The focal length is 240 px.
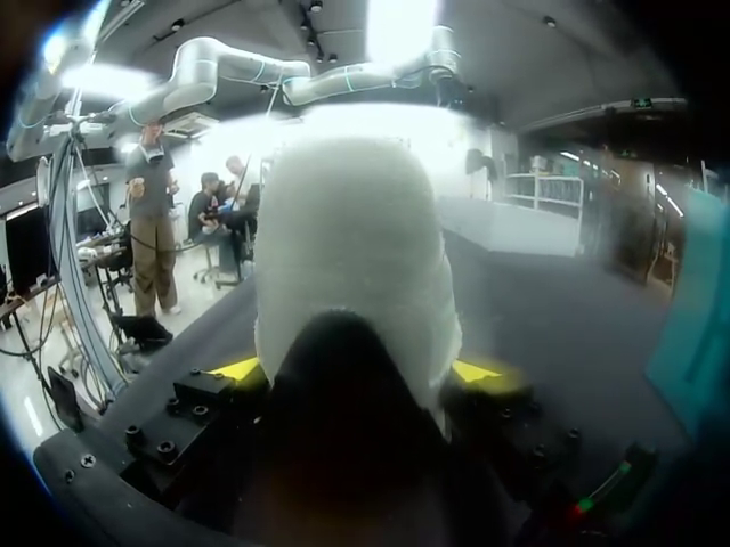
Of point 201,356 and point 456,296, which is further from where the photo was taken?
point 456,296

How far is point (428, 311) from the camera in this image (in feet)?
0.240

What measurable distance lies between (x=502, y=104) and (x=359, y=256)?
546.4cm

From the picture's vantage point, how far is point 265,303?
7.4 centimetres

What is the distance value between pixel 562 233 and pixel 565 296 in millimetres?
322

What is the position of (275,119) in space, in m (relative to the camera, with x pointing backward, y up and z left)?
(-3.440, 2.802, 1.467)

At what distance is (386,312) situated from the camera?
68 mm

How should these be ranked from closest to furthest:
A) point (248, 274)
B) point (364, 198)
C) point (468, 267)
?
point (364, 198)
point (468, 267)
point (248, 274)

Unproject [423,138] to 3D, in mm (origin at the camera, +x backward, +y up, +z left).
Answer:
(-3922, 2627, -1247)

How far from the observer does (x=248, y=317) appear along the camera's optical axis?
197mm

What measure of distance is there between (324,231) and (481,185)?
5.148 m

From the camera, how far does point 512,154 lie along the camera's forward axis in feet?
12.648

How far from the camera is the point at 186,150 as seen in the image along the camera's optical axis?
3742 millimetres

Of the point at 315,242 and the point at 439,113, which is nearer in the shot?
the point at 315,242

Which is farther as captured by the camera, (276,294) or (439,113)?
(439,113)

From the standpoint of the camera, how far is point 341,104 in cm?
367.4

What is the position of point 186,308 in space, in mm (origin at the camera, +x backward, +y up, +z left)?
(-1723, -279, 1511)

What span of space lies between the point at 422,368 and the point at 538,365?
0.121 meters

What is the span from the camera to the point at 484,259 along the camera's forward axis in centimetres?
37.8

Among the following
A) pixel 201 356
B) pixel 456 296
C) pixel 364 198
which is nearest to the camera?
pixel 364 198

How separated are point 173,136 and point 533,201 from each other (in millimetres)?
7208

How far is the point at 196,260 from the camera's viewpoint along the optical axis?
305.2 centimetres

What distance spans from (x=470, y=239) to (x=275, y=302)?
550 mm
